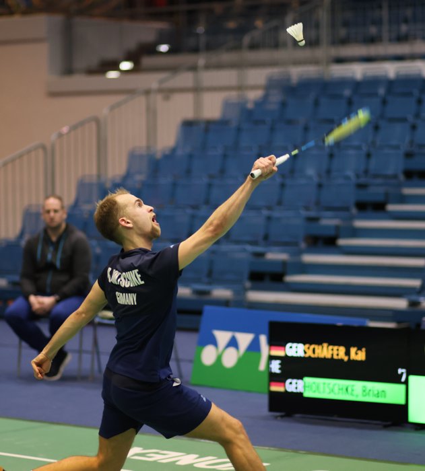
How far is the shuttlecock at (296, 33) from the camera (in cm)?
509.0
